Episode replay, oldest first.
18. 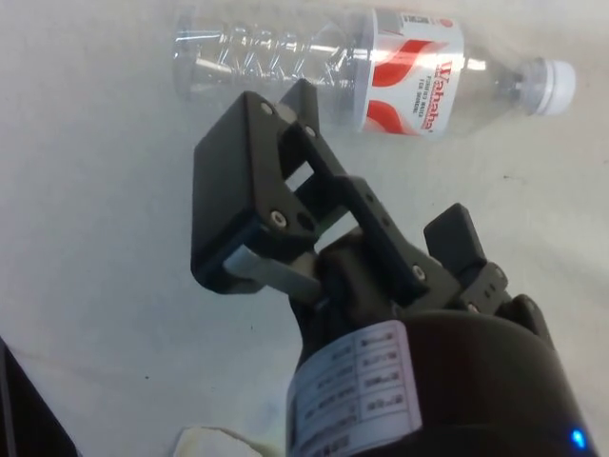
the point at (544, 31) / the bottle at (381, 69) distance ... 12 centimetres.
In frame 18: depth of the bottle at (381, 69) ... 31 centimetres.
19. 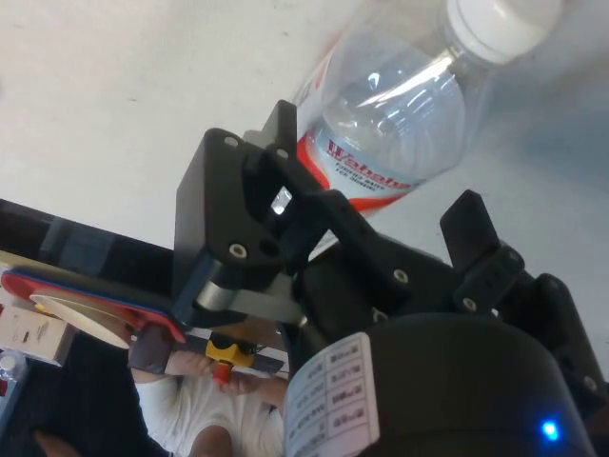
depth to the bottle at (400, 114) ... 22 centimetres.
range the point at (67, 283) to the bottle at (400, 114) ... 108 centimetres.
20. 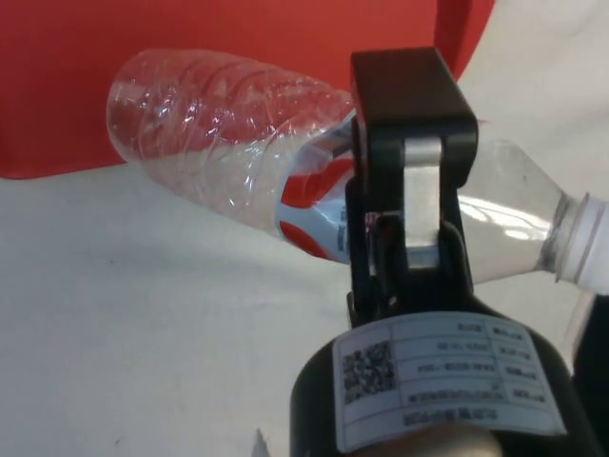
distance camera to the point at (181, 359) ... 58 centimetres.
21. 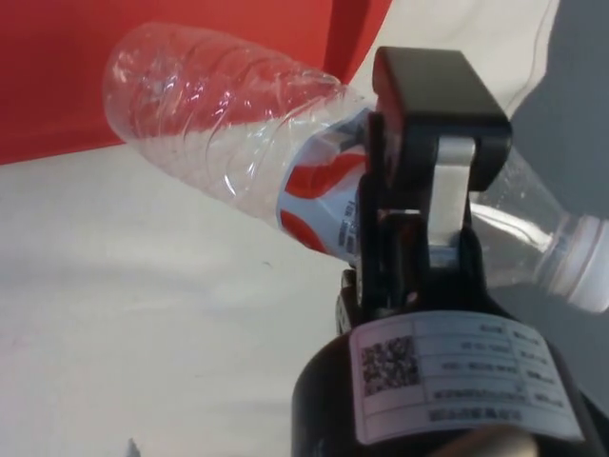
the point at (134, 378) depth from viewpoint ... 58 centimetres.
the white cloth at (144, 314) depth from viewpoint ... 53 centimetres.
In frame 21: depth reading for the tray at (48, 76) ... 35 centimetres.
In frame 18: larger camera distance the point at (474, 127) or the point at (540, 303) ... The point at (540, 303).
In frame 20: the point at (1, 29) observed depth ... 36 centimetres.
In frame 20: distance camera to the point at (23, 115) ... 39 centimetres.
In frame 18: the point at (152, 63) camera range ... 37 centimetres.
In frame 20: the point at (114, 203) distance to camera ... 46 centimetres.
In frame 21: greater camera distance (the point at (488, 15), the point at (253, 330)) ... The point at (253, 330).
